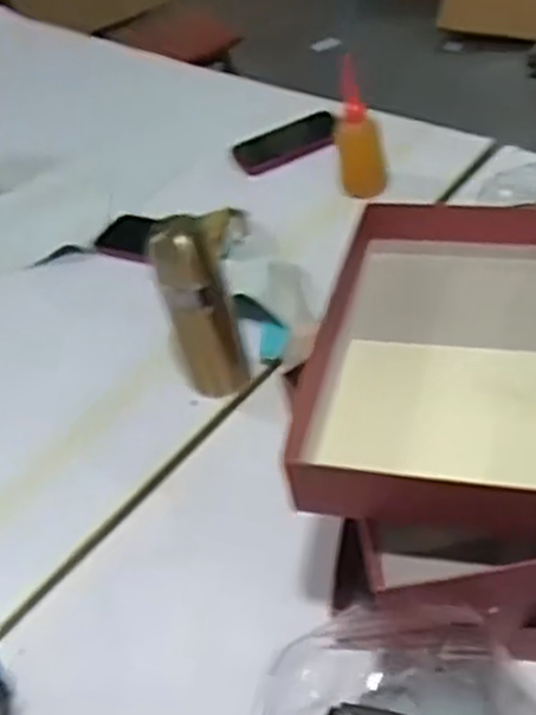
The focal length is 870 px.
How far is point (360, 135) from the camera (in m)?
1.097
